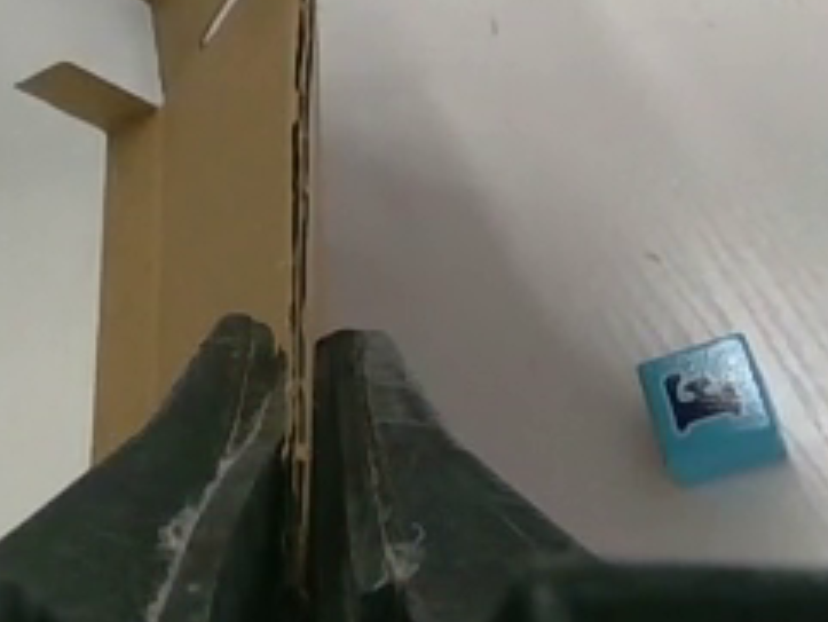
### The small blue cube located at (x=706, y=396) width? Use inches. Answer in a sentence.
From the image, the width of the small blue cube located at (x=706, y=396) is estimated at 1.2in.

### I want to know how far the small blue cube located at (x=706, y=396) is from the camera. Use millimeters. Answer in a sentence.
In camera coordinates, the small blue cube located at (x=706, y=396) has a depth of 340mm.

